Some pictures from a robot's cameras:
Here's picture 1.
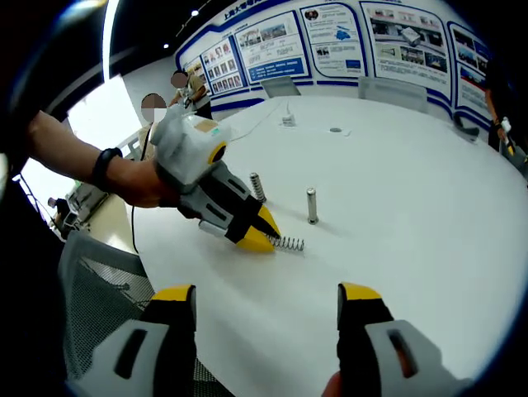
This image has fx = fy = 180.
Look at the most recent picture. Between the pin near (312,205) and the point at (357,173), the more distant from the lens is the point at (357,173).
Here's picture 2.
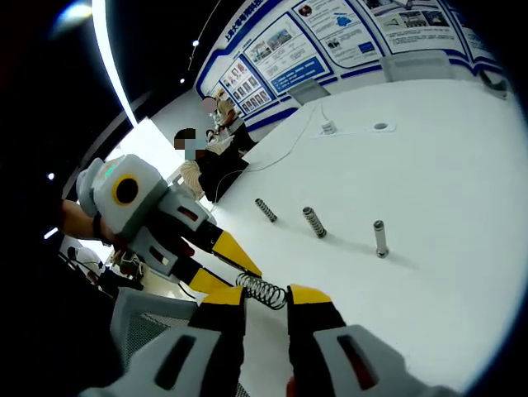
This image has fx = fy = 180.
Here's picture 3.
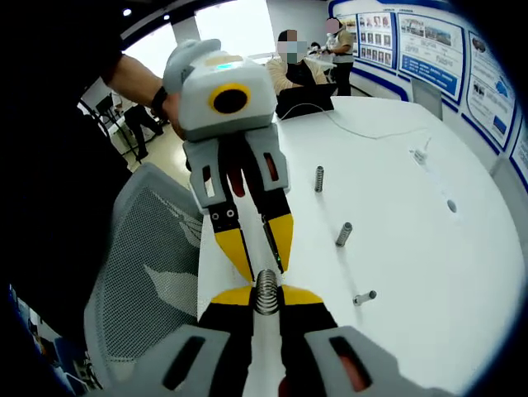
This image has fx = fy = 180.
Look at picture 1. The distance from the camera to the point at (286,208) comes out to 28.3 cm.
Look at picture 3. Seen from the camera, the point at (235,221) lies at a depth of 13.2 cm.
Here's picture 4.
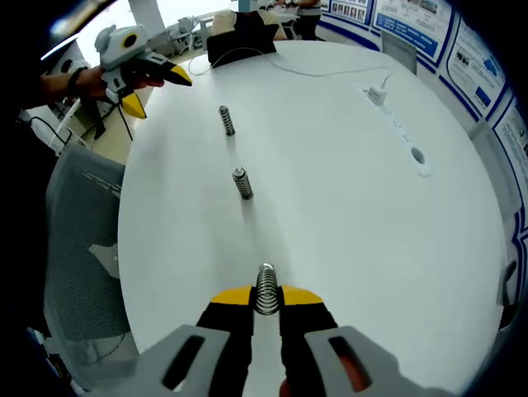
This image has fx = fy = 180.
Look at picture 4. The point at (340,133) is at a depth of 26.6 cm.
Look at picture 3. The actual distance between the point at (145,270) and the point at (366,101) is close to 99.7 cm.
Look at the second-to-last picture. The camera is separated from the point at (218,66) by 7.9 cm.
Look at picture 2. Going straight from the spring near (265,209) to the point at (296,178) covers 13.1 cm.
